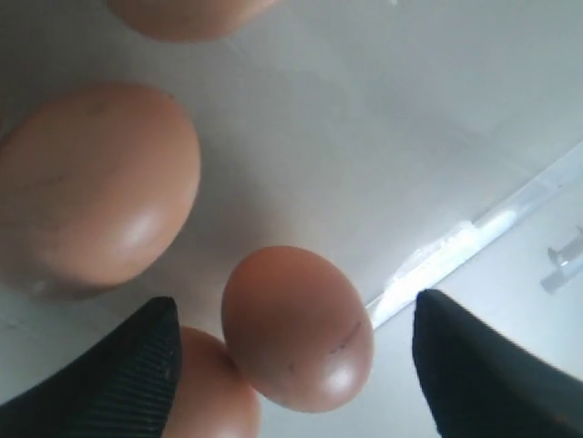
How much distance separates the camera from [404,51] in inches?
5.51

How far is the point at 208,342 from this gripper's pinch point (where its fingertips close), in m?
0.032

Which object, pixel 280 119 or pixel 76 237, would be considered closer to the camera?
pixel 76 237

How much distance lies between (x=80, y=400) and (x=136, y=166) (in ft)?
0.145

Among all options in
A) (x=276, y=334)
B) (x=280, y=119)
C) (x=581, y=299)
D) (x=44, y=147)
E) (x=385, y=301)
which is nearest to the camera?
(x=44, y=147)

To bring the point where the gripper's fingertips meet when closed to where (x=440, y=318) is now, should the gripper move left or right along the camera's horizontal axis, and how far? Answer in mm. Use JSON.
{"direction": "right", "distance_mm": 32}

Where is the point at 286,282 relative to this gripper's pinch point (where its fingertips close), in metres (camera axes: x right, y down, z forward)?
(-0.003, -0.011, 0.001)

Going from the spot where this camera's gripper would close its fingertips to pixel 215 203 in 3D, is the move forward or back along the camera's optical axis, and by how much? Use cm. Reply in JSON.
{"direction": "forward", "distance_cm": 3.2}

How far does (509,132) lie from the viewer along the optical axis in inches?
6.44

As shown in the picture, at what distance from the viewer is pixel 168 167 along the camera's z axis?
0.098m

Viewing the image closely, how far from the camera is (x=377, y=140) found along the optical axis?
15.4cm

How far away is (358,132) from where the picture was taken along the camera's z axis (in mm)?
151

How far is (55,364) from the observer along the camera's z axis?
16.5 centimetres

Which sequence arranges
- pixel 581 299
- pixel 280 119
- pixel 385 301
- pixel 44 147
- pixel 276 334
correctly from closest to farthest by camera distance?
pixel 44 147
pixel 276 334
pixel 280 119
pixel 385 301
pixel 581 299

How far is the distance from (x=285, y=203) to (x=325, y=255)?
29 millimetres

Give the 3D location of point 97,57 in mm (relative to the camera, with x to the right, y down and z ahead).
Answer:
(-52, -38, 122)

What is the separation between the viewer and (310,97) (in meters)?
0.142

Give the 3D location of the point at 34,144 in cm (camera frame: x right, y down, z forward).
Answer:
(-5.1, -1.1, 9.1)

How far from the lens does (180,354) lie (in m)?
0.119

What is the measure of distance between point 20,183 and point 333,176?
0.097m

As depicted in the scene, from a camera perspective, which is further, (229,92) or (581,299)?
(581,299)

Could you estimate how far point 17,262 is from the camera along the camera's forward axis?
0.303ft

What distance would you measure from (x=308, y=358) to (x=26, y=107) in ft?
0.332

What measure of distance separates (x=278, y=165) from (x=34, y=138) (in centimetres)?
7.6

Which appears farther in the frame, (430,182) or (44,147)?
(430,182)

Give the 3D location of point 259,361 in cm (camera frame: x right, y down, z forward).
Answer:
(-0.8, 4.2, 11.8)

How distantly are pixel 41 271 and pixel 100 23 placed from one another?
0.213ft
